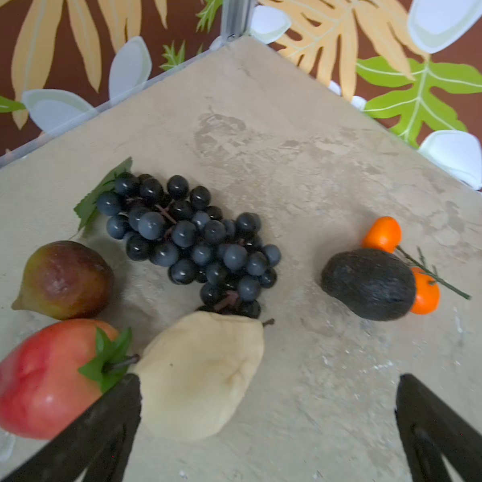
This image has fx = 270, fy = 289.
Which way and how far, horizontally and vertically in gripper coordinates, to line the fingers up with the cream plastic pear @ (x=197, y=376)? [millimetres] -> left 38 millimetres, down 42 millimetres
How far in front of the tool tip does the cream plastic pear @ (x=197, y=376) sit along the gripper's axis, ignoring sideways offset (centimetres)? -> 3.9 centimetres
